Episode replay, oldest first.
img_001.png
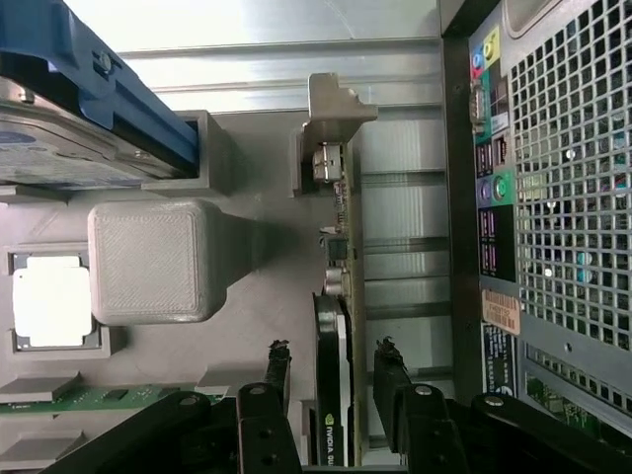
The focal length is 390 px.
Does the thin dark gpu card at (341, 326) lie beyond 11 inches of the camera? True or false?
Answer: false
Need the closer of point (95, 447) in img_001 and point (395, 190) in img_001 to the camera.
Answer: Point (95, 447) in img_001, it seems.
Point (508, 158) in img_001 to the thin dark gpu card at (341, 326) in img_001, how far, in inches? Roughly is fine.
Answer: Straight line: 4 inches.
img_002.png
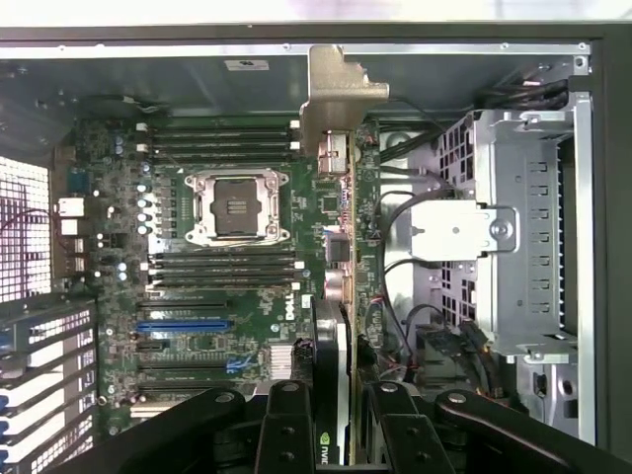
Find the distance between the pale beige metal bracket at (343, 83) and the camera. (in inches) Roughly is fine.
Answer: Depth: 5 inches.
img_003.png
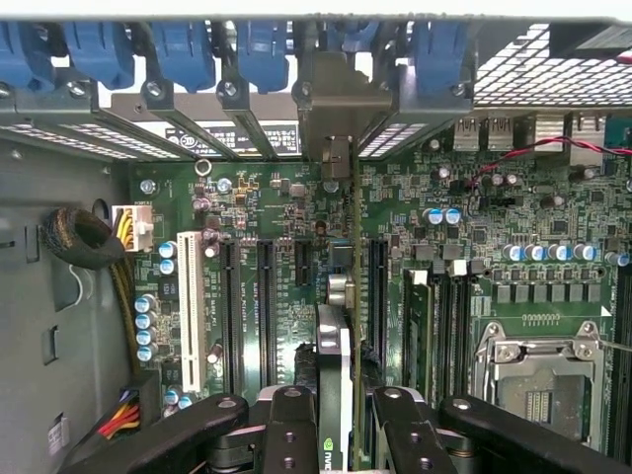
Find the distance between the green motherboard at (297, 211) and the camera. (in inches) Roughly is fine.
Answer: About 8 inches.
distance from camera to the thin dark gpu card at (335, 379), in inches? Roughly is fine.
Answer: Looks like 5 inches.
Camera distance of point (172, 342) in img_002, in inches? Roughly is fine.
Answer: Maybe 15 inches.
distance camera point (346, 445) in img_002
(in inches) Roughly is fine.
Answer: The camera is 5 inches from point (346, 445) in img_002.
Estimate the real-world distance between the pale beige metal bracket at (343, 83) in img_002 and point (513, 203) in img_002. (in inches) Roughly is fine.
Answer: It comes to 10 inches.
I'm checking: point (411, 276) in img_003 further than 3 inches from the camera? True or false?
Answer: true
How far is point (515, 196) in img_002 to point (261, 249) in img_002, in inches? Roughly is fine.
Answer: ~9 inches
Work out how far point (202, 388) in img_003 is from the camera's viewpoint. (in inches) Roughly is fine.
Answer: Depth: 9 inches.
